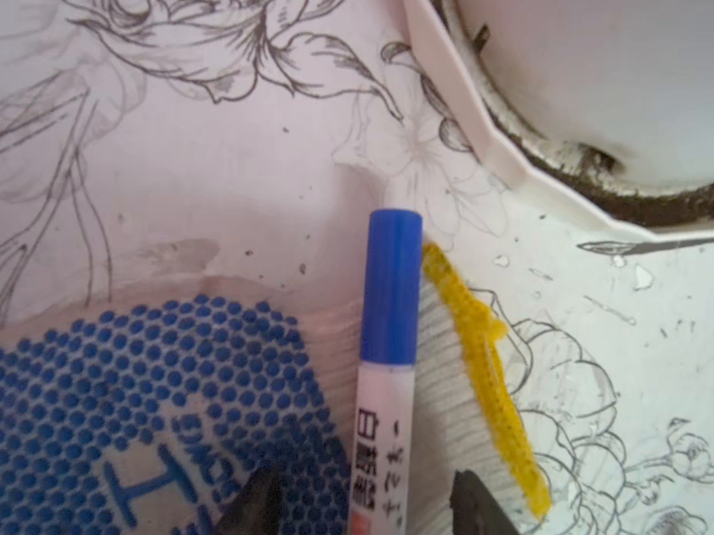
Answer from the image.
Scanning the image column by column from right to left, which do you reach first, the blue-dotted glove or the blue cap at pixel (392, 288)?

the blue cap

A gripper sweeps horizontally across the image from the left edge to the right edge. Which does it pass first, the blue-dotted glove or the blue cap at pixel (392, 288)?

the blue-dotted glove

